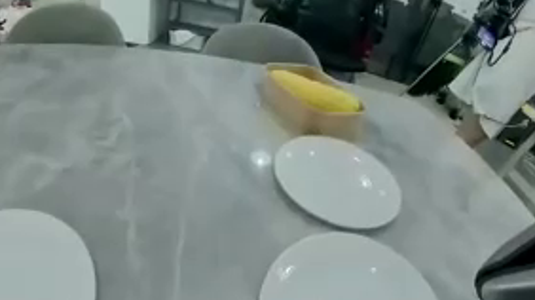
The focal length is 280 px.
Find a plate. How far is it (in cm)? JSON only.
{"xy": [325, 175], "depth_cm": 33.2}
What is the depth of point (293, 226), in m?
0.267
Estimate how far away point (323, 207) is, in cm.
28.3
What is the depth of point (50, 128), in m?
0.264
